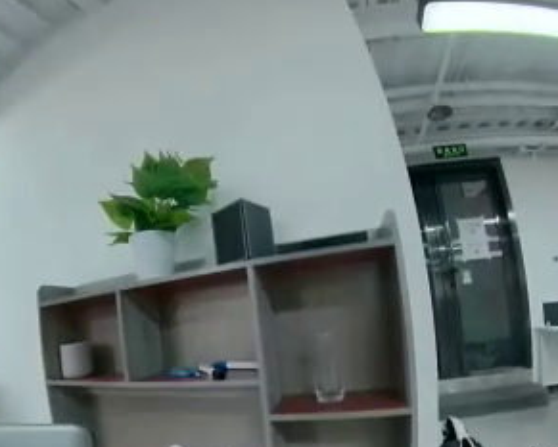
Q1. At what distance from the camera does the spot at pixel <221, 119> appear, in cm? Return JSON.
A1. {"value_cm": 77.5}

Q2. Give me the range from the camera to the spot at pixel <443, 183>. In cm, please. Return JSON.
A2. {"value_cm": 330.6}

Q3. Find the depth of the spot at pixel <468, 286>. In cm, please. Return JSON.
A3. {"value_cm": 291.9}

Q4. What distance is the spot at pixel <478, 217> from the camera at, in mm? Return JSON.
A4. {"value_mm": 3108}

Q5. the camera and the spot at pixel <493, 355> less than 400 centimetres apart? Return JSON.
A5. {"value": true}

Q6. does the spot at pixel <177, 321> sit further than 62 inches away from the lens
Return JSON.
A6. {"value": false}

